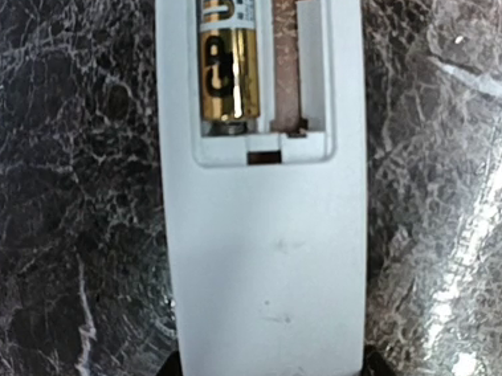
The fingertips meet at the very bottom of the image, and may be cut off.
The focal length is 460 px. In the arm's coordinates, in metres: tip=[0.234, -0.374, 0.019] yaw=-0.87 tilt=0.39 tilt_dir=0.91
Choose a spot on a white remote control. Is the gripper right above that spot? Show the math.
White remote control: at (258, 208)
Going straight down, the gripper lands at: (276, 370)
Offset right in the image: about -0.001 m
Offset up in the image: about 0.041 m
Image right, in the arm's axes = (cos(yaw), sin(yaw)) = (cos(-0.87), sin(-0.87)) = (0.645, -0.764)
Image up, in the arm's axes = (-sin(yaw), cos(yaw)) = (0.764, 0.645)
Move = offset right * image right + offset up * image up = -0.001 * (0.645, -0.764) + 0.041 * (0.764, 0.645) = (0.031, 0.027) m
Goal = tip + move = (0.234, -0.374) + (0.031, 0.027) = (0.265, -0.347) m
Distance to move = sqrt(0.031^2 + 0.027^2) = 0.041 m
Lined up (within 0.02 m)? 0.041 >= 0.02, so no
